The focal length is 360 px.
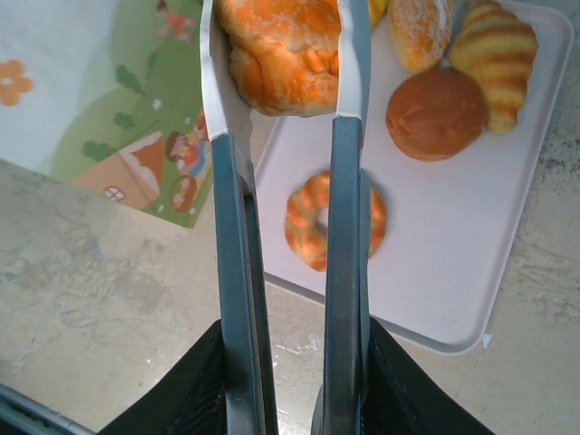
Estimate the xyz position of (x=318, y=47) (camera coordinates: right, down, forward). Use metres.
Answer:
(0.009, -0.053, 0.111)

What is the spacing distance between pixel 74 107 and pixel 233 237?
0.20 meters

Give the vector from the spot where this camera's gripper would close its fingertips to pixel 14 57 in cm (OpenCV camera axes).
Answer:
(-14.8, -11.7, 9.2)

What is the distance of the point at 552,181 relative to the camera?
1.157ft

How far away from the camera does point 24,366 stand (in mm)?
420

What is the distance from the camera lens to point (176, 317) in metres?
0.40

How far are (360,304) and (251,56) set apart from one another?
0.278 ft

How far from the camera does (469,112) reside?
1.110ft

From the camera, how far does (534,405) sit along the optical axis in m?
0.32

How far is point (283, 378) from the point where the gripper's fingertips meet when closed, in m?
0.30

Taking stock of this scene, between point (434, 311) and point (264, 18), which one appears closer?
point (264, 18)

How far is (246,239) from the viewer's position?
0.290 ft

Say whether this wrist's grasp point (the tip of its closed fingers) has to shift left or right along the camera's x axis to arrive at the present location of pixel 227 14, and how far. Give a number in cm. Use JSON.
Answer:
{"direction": "left", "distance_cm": 2.1}

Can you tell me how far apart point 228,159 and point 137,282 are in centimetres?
37.0

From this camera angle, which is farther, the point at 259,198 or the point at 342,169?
the point at 259,198

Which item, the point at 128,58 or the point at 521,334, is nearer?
the point at 128,58

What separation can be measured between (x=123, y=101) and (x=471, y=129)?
0.31 metres

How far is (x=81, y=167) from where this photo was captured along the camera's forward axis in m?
0.26

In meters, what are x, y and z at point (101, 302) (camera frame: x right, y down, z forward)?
(-0.223, 0.103, 0.418)

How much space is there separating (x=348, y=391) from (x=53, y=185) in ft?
1.68

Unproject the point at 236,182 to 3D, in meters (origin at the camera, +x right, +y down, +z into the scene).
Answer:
(-0.014, -0.009, 0.093)

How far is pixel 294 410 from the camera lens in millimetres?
355

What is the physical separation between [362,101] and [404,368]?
63 millimetres

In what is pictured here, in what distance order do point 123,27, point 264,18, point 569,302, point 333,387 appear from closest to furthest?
point 333,387 < point 264,18 < point 123,27 < point 569,302

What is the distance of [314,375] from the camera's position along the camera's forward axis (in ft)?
1.18

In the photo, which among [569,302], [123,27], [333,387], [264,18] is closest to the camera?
[333,387]

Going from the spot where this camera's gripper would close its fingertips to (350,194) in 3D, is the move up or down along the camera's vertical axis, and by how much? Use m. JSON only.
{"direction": "up", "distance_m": 0.038}
